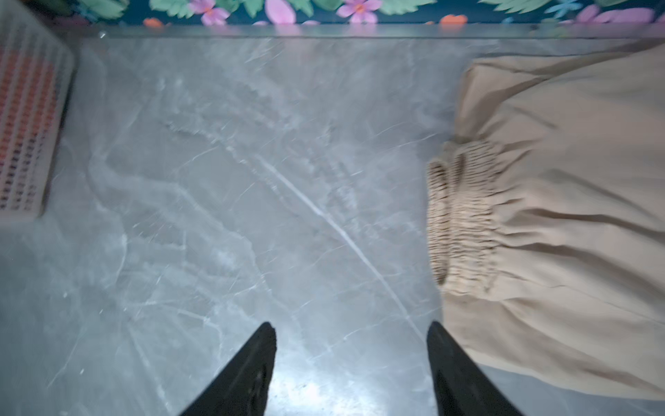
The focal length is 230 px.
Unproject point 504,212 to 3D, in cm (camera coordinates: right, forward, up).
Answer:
(15.1, 22.5, -1.1)

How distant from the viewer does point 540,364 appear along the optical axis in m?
0.22

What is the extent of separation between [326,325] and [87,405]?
33.6 centimetres

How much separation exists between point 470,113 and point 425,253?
0.531 feet

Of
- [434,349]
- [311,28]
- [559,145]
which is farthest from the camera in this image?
[311,28]

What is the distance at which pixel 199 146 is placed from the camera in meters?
0.34

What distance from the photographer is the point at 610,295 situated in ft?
0.65

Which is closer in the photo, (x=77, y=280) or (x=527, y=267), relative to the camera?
(x=527, y=267)

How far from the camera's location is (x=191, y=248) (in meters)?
0.32

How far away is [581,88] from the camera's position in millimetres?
234

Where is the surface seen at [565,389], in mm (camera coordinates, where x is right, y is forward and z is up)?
(217, 232, -178)

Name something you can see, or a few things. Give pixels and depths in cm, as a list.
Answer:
- gathered waistband [461, 212]: 23.2 cm

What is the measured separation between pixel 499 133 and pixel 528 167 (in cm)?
4.1

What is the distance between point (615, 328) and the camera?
0.20m

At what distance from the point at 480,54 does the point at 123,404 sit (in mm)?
620

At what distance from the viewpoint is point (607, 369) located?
20.5 cm

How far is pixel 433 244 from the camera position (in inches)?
10.32

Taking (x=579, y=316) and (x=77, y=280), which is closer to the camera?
(x=579, y=316)
